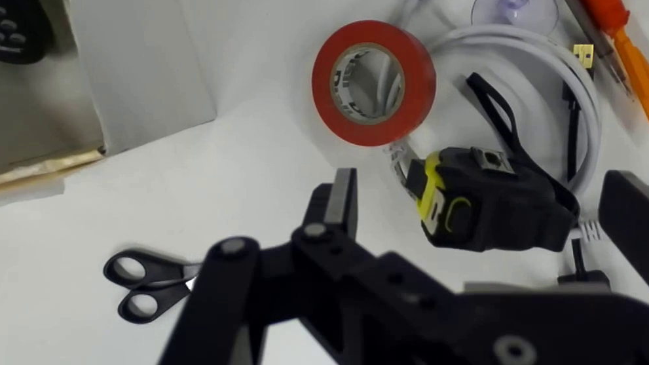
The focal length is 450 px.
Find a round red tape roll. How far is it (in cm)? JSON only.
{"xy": [361, 37], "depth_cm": 23.2}
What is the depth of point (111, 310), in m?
0.308
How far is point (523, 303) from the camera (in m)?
0.086
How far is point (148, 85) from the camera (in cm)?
21.5
